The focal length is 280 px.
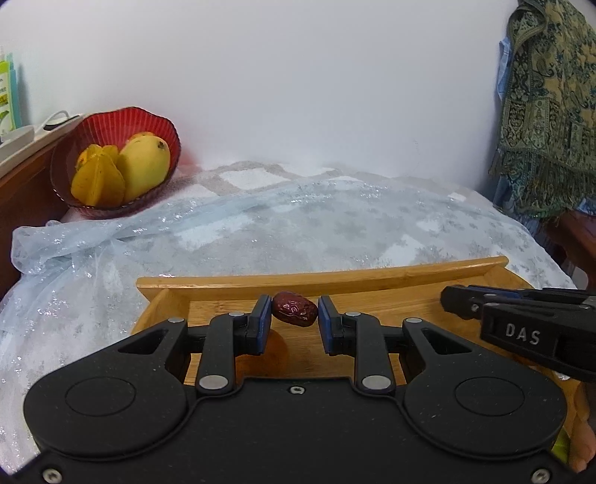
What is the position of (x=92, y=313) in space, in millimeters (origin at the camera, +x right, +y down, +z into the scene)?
(-174, 67, 183)

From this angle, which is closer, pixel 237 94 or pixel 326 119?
pixel 237 94

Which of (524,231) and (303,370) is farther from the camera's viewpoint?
(524,231)

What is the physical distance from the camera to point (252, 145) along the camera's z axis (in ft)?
1.660

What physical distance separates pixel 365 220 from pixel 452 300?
19.3 cm

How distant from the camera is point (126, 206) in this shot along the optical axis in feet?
0.997

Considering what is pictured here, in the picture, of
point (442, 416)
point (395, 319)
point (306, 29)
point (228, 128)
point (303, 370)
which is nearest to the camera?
point (442, 416)

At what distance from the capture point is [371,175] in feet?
1.729

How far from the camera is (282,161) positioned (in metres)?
0.534

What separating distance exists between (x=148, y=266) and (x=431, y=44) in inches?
23.63

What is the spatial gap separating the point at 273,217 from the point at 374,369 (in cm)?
27.6

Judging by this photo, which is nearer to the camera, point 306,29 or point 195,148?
point 306,29

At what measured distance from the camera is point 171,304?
0.600 feet

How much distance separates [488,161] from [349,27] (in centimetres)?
47.6

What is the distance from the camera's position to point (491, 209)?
1.510ft

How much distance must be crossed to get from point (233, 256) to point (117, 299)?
0.119m

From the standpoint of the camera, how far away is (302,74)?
1.434 feet

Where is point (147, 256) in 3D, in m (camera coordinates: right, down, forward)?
(-0.148, 0.021, 0.249)

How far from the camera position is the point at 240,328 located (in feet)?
0.337

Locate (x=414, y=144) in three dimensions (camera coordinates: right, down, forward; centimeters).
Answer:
(25.2, -19.5, 53.8)

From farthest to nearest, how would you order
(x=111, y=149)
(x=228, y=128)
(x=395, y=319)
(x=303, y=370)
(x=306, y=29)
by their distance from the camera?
1. (x=228, y=128)
2. (x=306, y=29)
3. (x=111, y=149)
4. (x=395, y=319)
5. (x=303, y=370)

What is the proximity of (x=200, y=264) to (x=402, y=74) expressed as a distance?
49.0 centimetres

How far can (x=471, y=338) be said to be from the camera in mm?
190
